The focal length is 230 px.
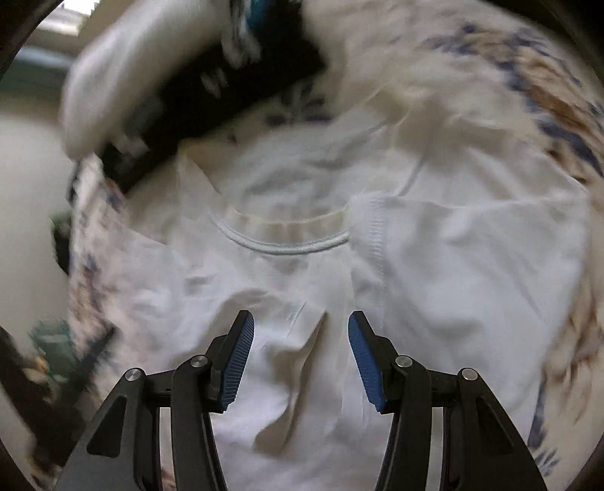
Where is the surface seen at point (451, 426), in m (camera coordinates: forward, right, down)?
(0.047, 0.049, 0.055)

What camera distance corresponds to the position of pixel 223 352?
82mm

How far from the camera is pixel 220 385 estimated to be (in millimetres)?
65

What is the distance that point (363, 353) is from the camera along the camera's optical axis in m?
0.09

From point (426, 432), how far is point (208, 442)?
5.6 centimetres

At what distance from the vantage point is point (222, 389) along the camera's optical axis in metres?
0.06

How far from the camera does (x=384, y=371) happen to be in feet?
0.23

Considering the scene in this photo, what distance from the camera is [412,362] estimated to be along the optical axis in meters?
0.07

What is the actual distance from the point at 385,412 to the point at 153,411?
0.08 meters

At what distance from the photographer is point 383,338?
0.09 metres

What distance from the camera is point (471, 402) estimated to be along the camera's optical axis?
46mm

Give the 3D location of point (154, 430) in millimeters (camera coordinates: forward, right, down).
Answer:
(48, -46, 56)

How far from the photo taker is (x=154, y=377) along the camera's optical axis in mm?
65

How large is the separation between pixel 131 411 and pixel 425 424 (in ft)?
0.28

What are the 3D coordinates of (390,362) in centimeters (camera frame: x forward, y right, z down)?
(7.2, 3.3, 3.8)

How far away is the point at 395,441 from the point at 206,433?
1.92 inches
